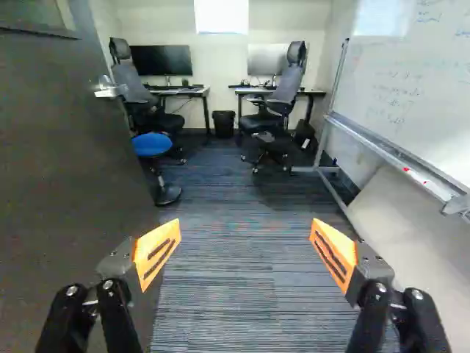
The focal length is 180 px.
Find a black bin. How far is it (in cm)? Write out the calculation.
Position in the image: (224, 122)
Edge pixels: (214, 124), (233, 124)
Size in pixels = 233 - 214 = 19 px
True size ≈ 31.5 cm
Depth = focal length · true size / size in pixels = 180 · 31.5 / 19 = 298.4 cm
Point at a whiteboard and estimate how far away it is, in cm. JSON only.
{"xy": [411, 81], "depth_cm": 81.5}
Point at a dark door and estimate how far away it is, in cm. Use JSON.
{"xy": [67, 162], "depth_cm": 44.1}
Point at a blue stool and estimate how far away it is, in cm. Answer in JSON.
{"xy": [152, 144], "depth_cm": 128.4}
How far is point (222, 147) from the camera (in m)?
2.652
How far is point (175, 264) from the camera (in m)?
1.122
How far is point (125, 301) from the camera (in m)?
0.096
